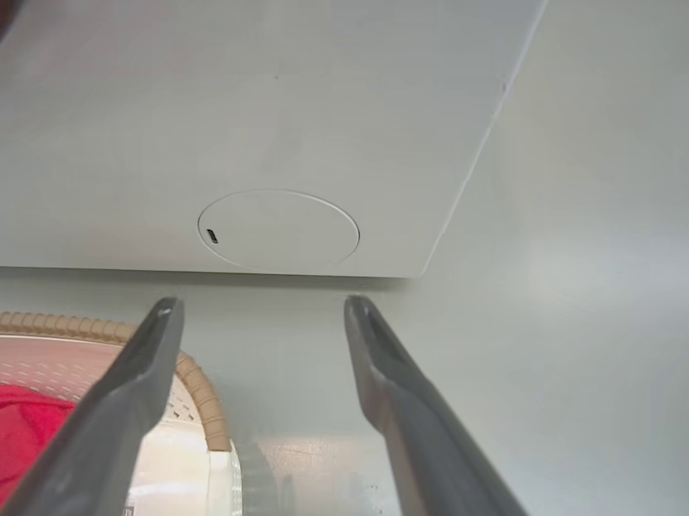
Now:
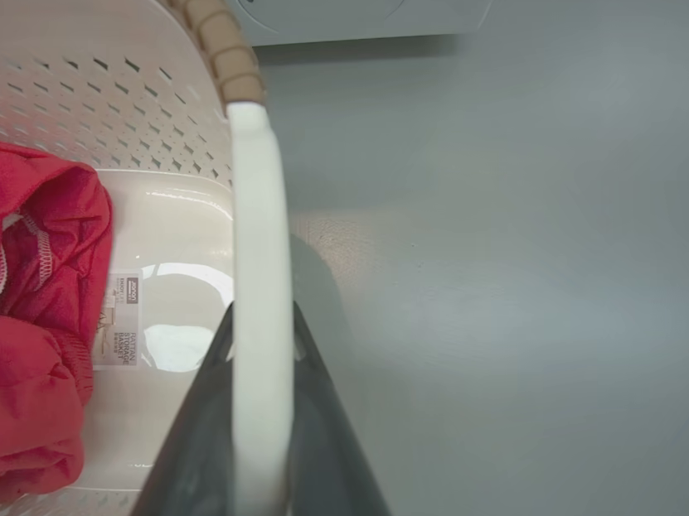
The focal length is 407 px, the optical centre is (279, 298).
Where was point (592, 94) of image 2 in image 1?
[471, 375]
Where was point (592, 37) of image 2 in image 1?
[467, 336]
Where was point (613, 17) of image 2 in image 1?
[480, 323]
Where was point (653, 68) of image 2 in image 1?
[511, 359]
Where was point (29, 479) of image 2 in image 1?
out of view
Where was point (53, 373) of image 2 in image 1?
out of view
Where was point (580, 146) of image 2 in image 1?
[466, 413]
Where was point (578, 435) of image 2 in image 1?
out of view
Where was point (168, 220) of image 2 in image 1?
[158, 459]
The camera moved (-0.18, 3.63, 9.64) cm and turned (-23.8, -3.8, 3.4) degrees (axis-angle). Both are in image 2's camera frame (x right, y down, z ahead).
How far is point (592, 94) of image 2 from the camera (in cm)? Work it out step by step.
Match in image 1: (471, 375)
Lens distortion: too large to triangulate
Depth by eye ≈ 24.7 cm
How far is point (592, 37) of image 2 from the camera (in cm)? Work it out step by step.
Match in image 1: (467, 336)
Lens distortion: too large to triangulate
Depth by eye ≈ 24.8 cm
